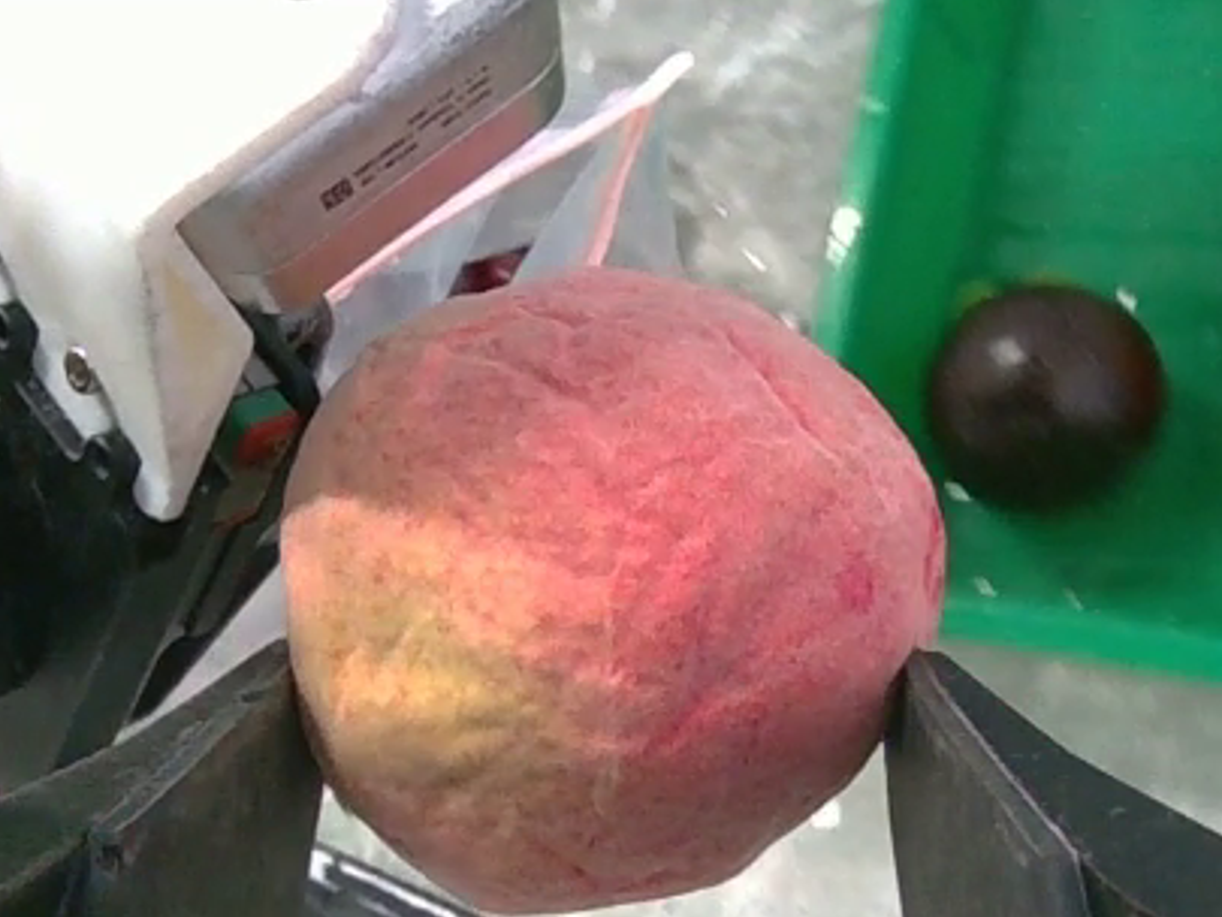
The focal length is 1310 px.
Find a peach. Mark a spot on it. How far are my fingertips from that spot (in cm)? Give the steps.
Where the fingertips would meet: at (615, 672), depth ≈ 14.9 cm
Peach: at (611, 535), depth ≈ 11.9 cm
Ahead = object depth − fingertip depth = 11.9 − 14.9 = -3.0 cm
Right of the fingertips ≈ 0.1 cm
Down from the fingertips ≈ -1.6 cm
Straight-line distance = √(ahead² + right² + down²) = √((-3.0)² + 0.1² + (-1.6)²) = 3.4 cm
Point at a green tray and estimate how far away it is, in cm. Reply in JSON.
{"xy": [1099, 128], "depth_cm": 40.6}
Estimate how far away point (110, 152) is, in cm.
10.5
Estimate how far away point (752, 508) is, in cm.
12.4
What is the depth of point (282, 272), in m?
0.122
